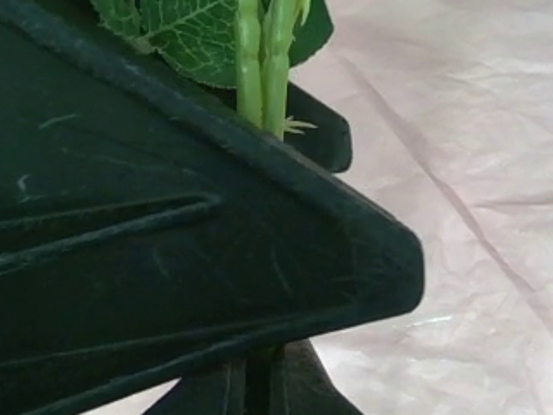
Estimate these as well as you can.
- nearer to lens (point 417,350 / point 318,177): Point 318,177
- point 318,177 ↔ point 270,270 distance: 0.6 inches
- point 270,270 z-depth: 4.4 inches
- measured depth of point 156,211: 4.1 inches
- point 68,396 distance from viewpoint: 4.1 inches
